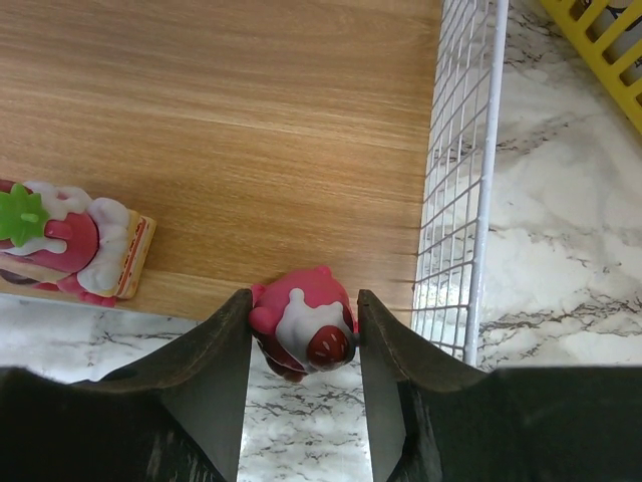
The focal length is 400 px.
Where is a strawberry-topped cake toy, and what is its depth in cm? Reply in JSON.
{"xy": [302, 320], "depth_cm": 12.8}
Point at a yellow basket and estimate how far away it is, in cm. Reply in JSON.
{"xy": [576, 17], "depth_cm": 20.6}
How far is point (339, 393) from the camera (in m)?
0.189
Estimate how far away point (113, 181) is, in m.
0.186
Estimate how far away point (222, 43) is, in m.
0.200
